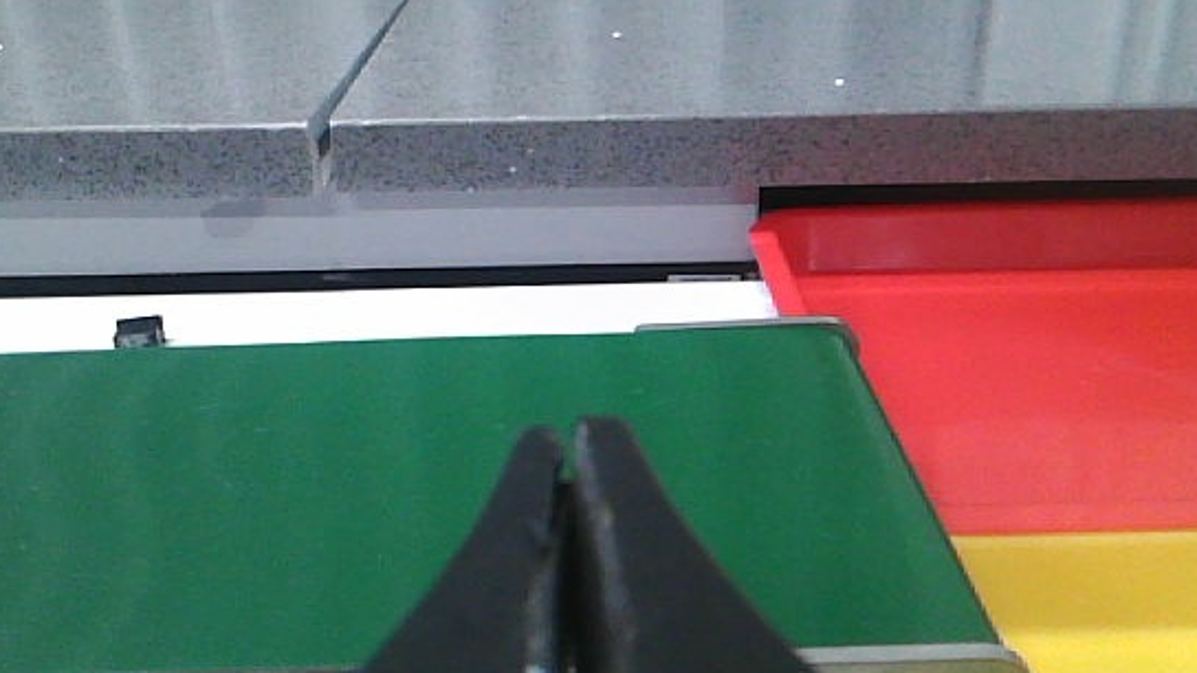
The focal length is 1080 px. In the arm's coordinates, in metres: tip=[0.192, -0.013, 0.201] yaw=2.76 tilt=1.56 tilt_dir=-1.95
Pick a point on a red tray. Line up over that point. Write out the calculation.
Red tray: pixel (1070, 352)
Where the gripper would land: below the picture
Gap right in the picture: about 0.220 m
Gap up in the picture: about 0.341 m
Picture right, in the arm's axes = (cos(yaw), sin(yaw)) = (cos(2.76), sin(2.76)) = (-0.928, 0.372)
Picture up, in the arm's axes = (-sin(yaw), cos(yaw)) = (-0.372, -0.928)
Move = gap right * picture right + gap up * picture up = 0.220 * (-0.928, 0.372) + 0.341 * (-0.372, -0.928) = (-0.331, -0.235) m
New position = tip + move = (0.192, -0.013) + (-0.331, -0.235) = (-0.139, -0.248) m
Distance to move = sqrt((-0.331)^2 + (-0.235)^2) = 0.406 m
Already lined up (within 0.02 m)? 0.406 >= 0.02, so no
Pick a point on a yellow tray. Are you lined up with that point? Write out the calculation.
Yellow tray: pixel (1145, 632)
Where the gripper would land: below the picture
Gap right in the picture: about 0.172 m
Gap up in the picture: about 0.173 m
Picture right, in the arm's axes = (cos(yaw), sin(yaw)) = (cos(2.76), sin(2.76)) = (-0.928, 0.372)
Picture up, in the arm's axes = (-sin(yaw), cos(yaw)) = (-0.372, -0.928)
Move = gap right * picture right + gap up * picture up = 0.172 * (-0.928, 0.372) + 0.173 * (-0.372, -0.928) = (-0.224, -0.097) m
New position = tip + move = (0.192, -0.013) + (-0.224, -0.097) = (-0.032, -0.110) m
Distance to move = sqrt((-0.224)^2 + (-0.097)^2) = 0.244 m
Lined up (within 0.02 m)? 0.244 >= 0.02, so no
